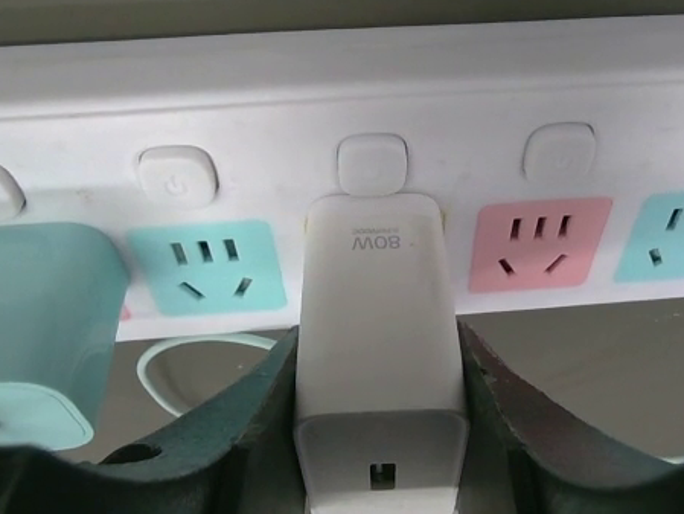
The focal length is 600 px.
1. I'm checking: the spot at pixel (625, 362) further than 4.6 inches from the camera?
yes
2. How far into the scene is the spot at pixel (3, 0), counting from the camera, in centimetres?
13.4 centimetres or so.
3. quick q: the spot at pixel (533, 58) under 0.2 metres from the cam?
yes
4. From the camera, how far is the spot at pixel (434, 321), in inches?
I'd estimate 4.9 inches.
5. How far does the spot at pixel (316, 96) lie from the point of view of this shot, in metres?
About 0.128 metres from the camera.
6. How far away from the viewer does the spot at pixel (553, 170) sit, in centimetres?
It's 14.2 centimetres away.
